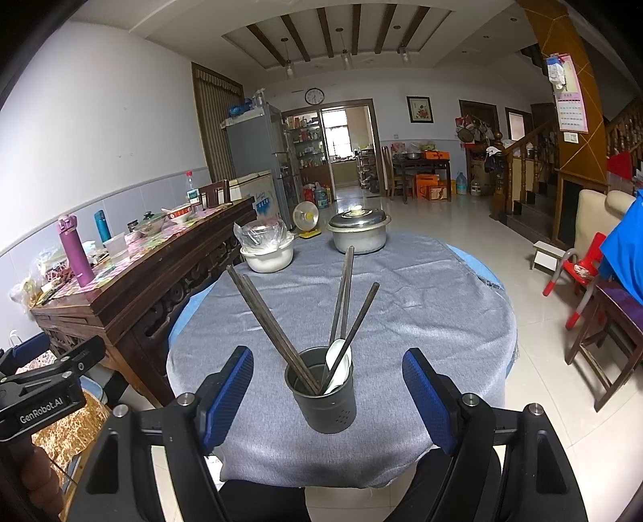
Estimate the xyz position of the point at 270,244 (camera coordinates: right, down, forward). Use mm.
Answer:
(-168, -117, 730)

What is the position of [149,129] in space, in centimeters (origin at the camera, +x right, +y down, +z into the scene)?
(-149.0, -130.5, 137.7)

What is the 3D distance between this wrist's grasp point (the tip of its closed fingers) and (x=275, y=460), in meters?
0.258

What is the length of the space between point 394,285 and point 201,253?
62.4 centimetres

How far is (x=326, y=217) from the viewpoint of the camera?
3.630 metres

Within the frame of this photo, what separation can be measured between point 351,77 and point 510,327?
512.2 centimetres

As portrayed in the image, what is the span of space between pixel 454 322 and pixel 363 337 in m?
0.189

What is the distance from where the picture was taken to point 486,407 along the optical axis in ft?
0.216

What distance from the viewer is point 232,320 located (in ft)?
1.883

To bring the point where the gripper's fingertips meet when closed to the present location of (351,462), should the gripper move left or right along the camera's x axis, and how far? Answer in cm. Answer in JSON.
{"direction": "right", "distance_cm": 3.2}

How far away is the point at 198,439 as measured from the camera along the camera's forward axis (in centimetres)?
6.0

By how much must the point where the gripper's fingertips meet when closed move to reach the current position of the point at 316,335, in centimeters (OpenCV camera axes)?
(-2.0, 6.9, 35.6)

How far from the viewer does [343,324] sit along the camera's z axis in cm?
29.2

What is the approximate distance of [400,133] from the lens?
4.026 metres

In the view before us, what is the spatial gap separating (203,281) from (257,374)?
49.9 cm

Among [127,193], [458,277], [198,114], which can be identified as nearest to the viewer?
[458,277]

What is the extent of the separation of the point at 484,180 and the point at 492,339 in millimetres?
4933

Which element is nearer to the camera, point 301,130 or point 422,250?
point 422,250

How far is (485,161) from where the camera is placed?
2380mm

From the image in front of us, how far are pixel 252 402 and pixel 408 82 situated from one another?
5411 millimetres

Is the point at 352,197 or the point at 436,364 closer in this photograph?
the point at 436,364

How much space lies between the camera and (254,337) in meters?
0.504

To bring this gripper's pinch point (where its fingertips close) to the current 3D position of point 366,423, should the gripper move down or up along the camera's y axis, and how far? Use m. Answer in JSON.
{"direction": "down", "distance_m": 0.157}

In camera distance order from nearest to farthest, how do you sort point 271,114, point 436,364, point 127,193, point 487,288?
1. point 436,364
2. point 487,288
3. point 127,193
4. point 271,114

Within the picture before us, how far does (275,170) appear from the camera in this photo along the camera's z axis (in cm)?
290.7

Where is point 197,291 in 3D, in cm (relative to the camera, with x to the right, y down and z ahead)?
(-42.1, 2.7, 73.8)

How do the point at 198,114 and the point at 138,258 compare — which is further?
the point at 198,114
